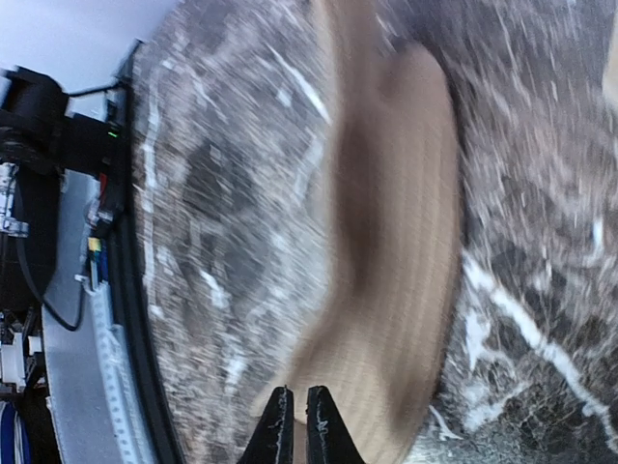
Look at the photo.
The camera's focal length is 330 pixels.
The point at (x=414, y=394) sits 11 centimeters from the camera.
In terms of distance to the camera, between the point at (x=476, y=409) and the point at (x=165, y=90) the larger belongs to the point at (x=165, y=90).
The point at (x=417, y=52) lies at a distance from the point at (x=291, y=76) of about 8 centimeters.
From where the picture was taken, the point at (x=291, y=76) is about 18 centimeters away.
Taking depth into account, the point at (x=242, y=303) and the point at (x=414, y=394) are 10 centimeters apart.
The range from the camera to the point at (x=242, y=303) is 17 centimeters.
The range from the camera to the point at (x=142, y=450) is 22 centimeters.
